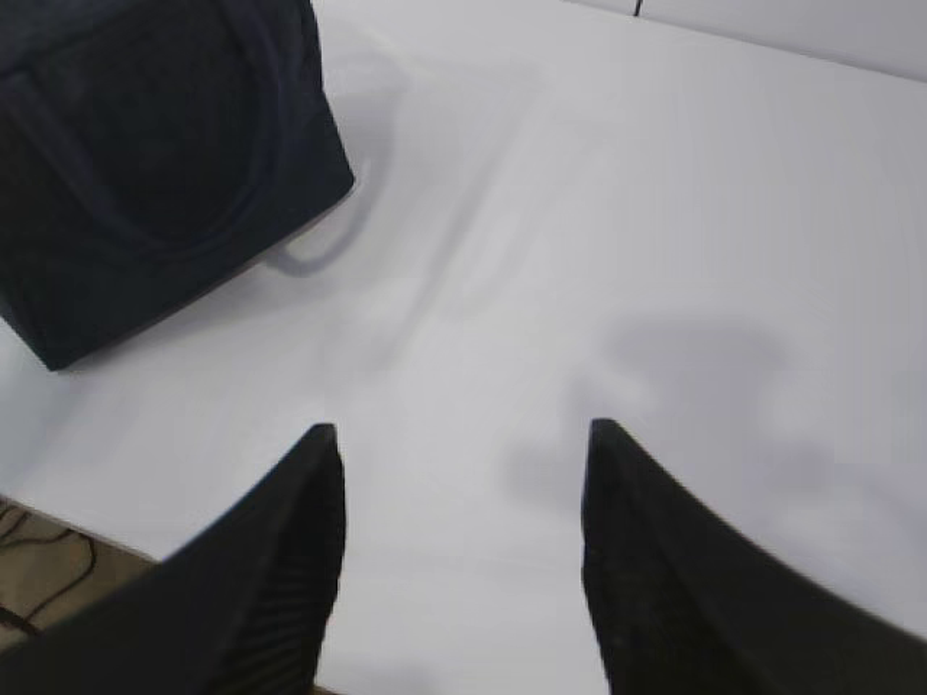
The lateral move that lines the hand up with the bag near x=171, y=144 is 0.143 m to the left.
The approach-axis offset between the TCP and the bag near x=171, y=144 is 0.277 m.
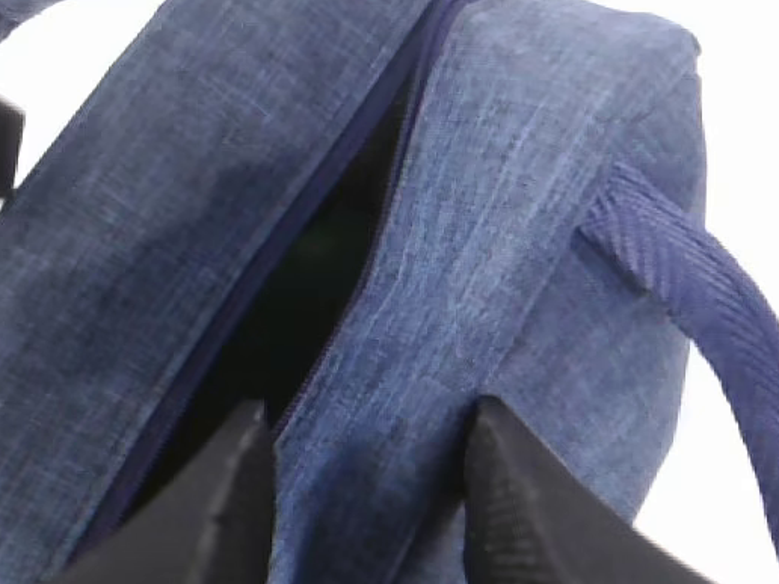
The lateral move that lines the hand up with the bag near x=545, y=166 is 0.029 m to the right.
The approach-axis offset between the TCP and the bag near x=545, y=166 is 0.015 m.
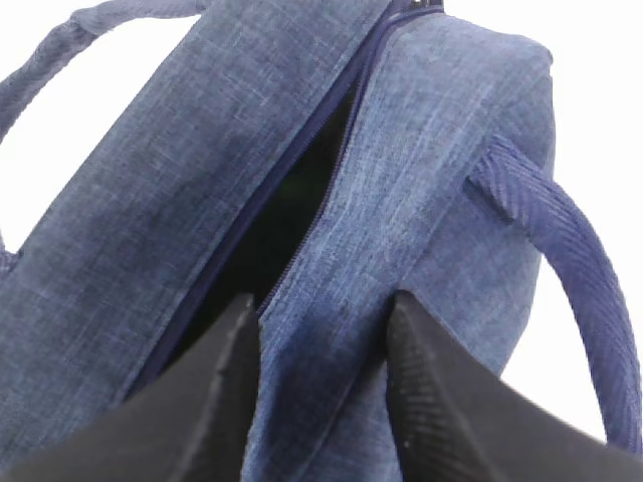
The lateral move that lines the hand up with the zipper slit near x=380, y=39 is 0.017 m to the right.
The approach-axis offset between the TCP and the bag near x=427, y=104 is 0.021 m.
